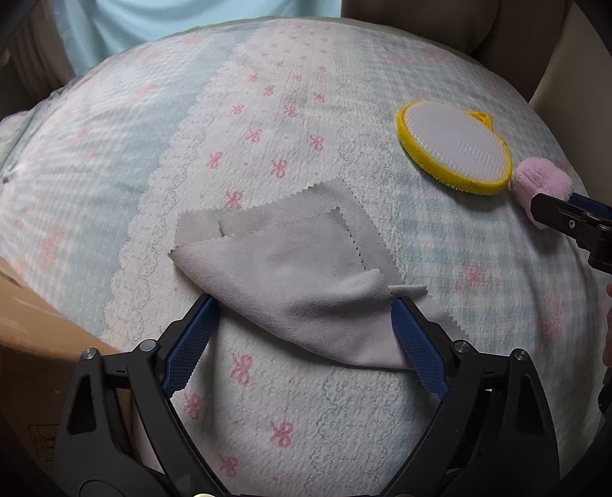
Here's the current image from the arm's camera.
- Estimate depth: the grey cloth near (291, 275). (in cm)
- 11.6 cm
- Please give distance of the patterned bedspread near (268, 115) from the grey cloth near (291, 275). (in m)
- 0.136 m
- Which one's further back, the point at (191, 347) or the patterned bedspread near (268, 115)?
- the patterned bedspread near (268, 115)
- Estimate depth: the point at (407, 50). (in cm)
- 26.7 cm
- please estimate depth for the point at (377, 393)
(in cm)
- 9.2 cm
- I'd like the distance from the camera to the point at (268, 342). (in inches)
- 4.1 in
